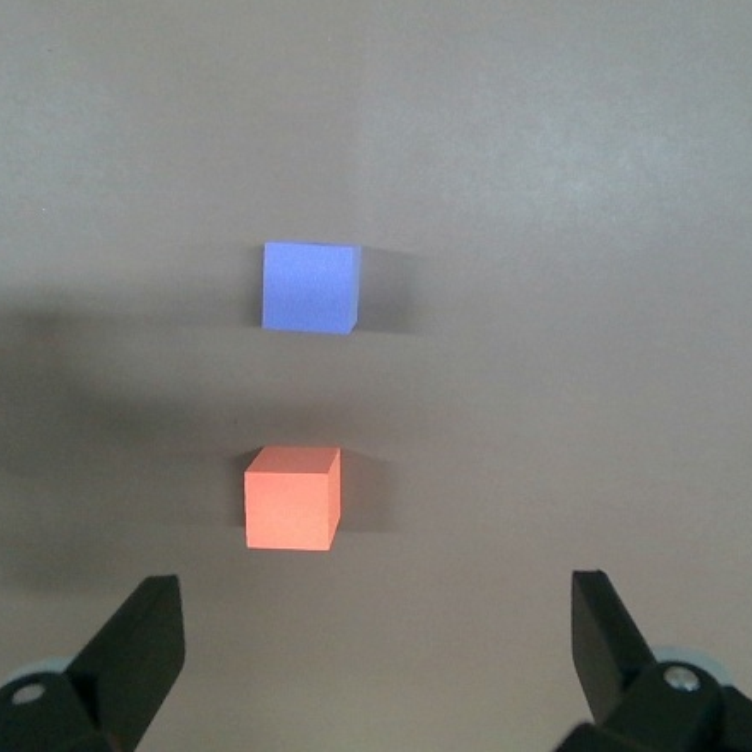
<question>Would pushing the orange block located at x=293, y=482 toward the gripper mean moving it rightward in the camera's view?</question>
<answer>Yes.</answer>
<question>Sweeping your gaze down the frame from its upper edge, which would you notice first, the orange block located at x=293, y=482 or the blue block located at x=311, y=281?</question>
<answer>The blue block.</answer>
